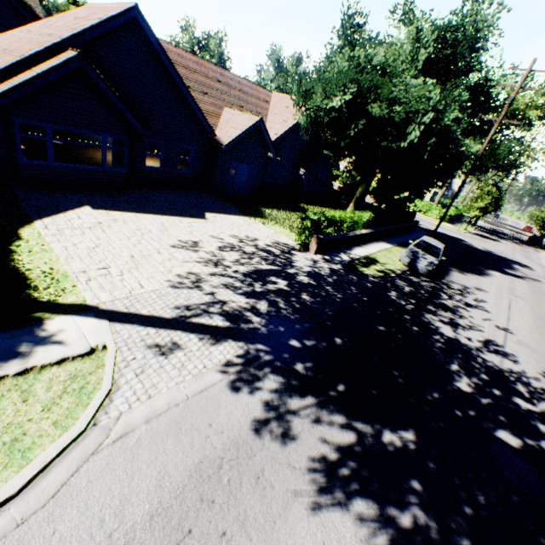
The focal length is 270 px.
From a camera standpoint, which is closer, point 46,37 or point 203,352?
point 203,352

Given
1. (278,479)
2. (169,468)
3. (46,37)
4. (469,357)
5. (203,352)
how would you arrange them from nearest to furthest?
(169,468) → (278,479) → (203,352) → (469,357) → (46,37)

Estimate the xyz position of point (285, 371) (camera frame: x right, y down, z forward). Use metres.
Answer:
(0.31, 2.35, 6.46)

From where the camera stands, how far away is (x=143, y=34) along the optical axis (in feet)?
41.5

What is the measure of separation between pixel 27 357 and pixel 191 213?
33.8 feet

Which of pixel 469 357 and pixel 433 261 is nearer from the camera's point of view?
pixel 469 357

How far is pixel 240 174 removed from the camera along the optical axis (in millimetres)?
19500

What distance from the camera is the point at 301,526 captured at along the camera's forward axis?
3963 mm

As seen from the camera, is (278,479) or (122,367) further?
(122,367)

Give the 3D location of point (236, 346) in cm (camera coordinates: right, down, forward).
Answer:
(-89, 182, 673)

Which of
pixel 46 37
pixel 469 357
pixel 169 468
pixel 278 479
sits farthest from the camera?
pixel 46 37

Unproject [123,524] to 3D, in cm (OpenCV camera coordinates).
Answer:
(-190, 321, 347)

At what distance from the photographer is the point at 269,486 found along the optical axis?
14.1 ft

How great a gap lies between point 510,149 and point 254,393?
21.9 m

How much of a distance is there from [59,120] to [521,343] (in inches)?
841

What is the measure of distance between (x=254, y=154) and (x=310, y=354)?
16.4m

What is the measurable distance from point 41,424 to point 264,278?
23.3ft

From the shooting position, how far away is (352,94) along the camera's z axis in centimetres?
1616

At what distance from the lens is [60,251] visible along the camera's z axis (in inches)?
321

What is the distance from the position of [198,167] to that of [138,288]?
12853 mm

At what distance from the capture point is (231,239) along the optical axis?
12586mm

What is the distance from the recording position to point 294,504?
4.18 m

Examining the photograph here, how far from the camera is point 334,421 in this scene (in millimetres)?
5641
